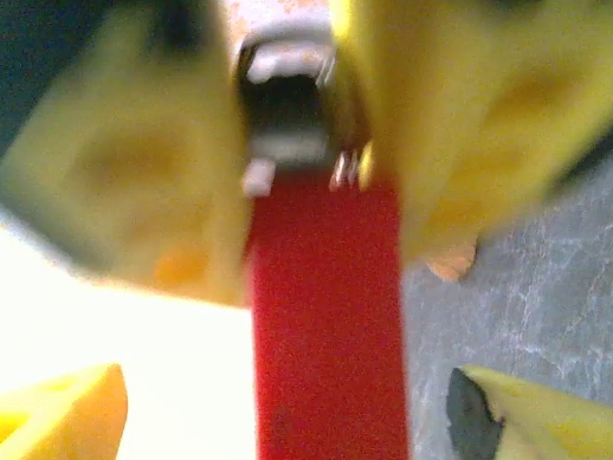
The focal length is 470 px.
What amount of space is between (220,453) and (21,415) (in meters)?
0.631

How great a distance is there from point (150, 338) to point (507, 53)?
2.050 ft

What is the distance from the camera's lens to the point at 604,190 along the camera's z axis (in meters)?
0.277

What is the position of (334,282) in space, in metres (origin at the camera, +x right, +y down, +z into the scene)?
(0.004, 0.007, 0.063)

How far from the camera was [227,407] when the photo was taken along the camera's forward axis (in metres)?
0.626

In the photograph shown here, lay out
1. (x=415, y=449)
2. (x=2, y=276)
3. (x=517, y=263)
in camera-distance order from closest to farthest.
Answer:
1. (x=517, y=263)
2. (x=415, y=449)
3. (x=2, y=276)

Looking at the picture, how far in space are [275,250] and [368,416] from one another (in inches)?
1.04

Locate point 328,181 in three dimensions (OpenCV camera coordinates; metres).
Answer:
(0.003, -0.006, 0.061)

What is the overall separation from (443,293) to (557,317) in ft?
0.468

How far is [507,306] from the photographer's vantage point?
0.325 meters

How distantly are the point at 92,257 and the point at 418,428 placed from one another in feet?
1.249

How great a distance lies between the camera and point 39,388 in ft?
0.264

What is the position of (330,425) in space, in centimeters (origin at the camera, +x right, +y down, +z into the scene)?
(0.3, 2.7, 6.5)

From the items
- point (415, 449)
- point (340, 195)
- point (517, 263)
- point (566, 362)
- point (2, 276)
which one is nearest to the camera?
point (340, 195)

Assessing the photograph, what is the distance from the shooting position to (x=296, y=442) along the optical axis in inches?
2.58

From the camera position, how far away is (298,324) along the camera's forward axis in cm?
6.3

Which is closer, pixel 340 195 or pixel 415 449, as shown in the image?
pixel 340 195

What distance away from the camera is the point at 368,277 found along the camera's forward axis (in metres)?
0.063

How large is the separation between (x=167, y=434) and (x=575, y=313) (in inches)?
21.35

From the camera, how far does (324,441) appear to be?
0.065 meters

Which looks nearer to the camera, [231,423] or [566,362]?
[566,362]

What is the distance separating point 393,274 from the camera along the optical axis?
63 mm

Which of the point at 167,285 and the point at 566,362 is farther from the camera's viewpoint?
the point at 566,362
